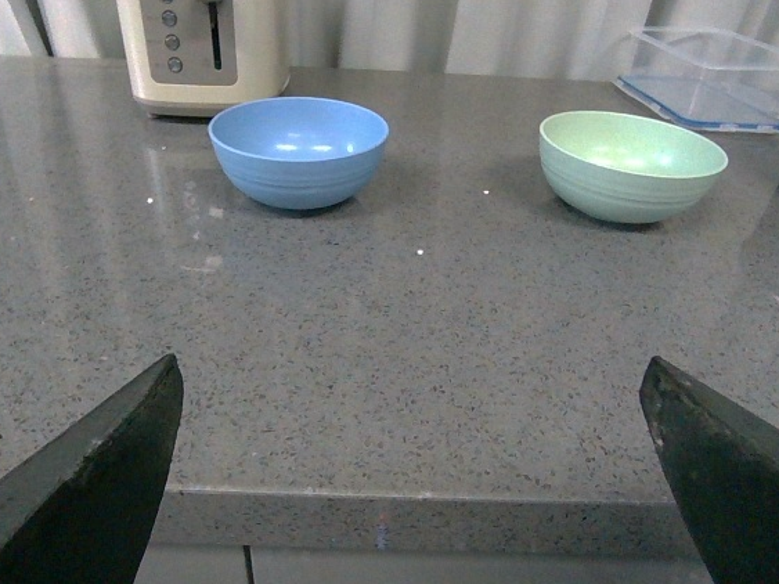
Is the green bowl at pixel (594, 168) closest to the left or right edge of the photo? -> right
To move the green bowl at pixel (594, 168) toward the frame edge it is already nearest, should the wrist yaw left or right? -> left
